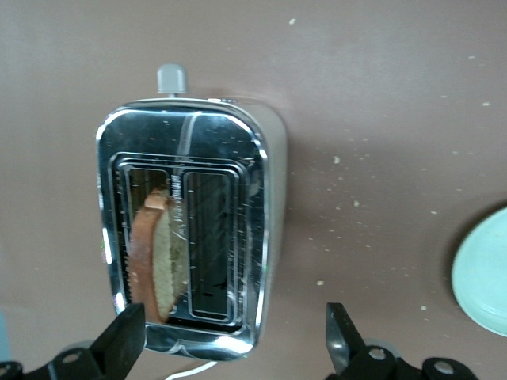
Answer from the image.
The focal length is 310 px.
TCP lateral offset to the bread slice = 0.07 m left
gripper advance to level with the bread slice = 0.07 m
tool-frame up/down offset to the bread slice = 0.01 m up
